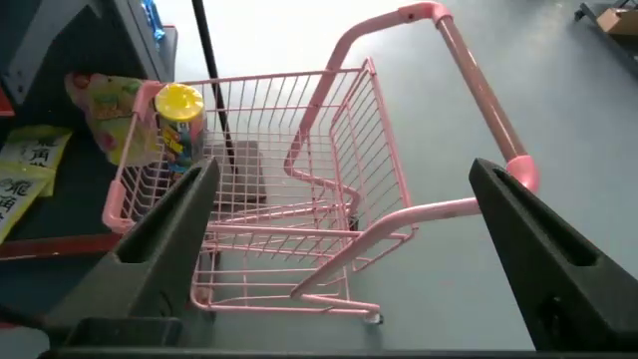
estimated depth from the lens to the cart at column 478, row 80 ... 0.49 m
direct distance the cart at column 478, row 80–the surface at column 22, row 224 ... 0.91 m
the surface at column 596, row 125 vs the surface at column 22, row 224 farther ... The surface at column 596, row 125
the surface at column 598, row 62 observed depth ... 2.23 m
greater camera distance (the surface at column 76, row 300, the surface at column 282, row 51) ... The surface at column 282, row 51
